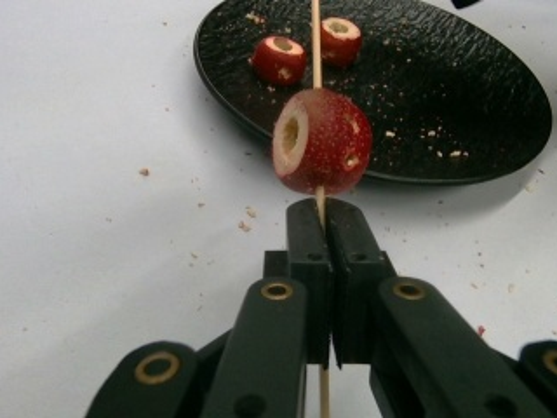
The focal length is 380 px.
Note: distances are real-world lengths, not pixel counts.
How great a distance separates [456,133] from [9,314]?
21.6 centimetres

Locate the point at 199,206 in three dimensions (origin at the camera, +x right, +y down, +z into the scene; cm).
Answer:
(-3.5, -0.1, 16.6)

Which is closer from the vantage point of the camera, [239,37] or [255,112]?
[255,112]

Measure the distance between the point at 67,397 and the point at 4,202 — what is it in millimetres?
88

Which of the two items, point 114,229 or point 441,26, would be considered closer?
point 114,229

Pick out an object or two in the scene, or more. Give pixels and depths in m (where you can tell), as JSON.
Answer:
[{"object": "thin wooden skewer", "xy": [315, 33]}, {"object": "cored red fruit", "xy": [322, 140], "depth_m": 0.087}]

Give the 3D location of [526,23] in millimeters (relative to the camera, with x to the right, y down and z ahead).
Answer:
(231, -173, 347)

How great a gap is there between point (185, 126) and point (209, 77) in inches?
1.12

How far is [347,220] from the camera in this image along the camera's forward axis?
0.090 m

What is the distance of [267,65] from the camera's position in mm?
204

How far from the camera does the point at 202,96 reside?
21.7 centimetres

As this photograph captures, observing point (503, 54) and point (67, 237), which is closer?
point (67, 237)

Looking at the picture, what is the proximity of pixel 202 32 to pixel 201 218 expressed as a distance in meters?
0.119

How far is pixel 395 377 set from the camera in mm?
65

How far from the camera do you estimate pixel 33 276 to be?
0.451 ft

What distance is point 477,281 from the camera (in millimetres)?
158

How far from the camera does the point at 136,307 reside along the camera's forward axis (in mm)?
134

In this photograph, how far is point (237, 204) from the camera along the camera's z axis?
0.169 metres
